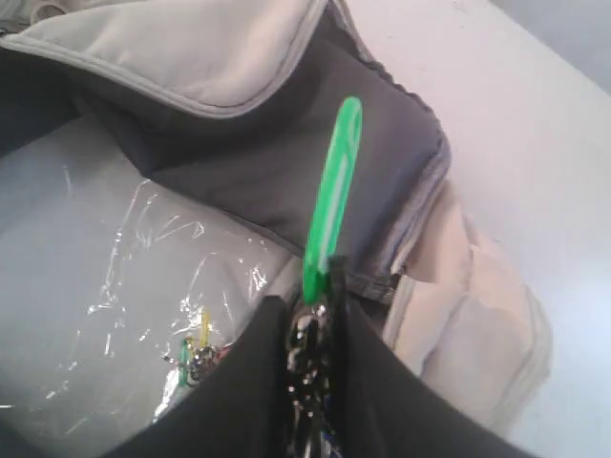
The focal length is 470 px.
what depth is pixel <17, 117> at The distance between the lens and pixel <17, 117> is 29.8 cm.
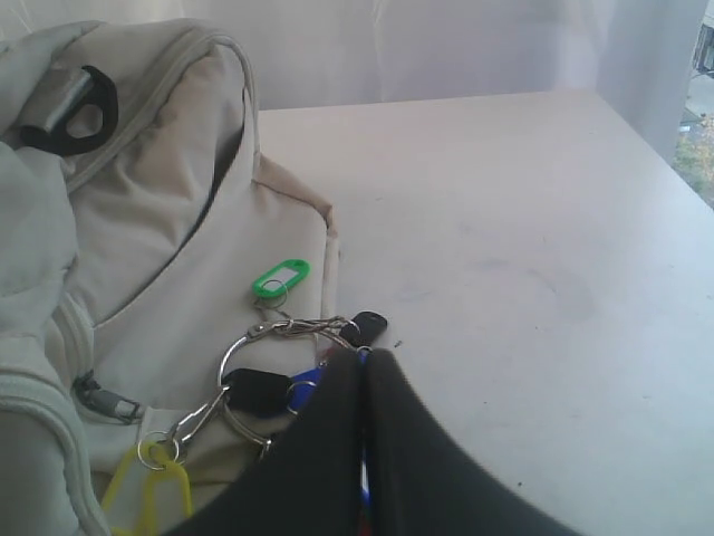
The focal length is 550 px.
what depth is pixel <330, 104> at The distance between the lens and pixel <330, 104> is 78.8 cm.
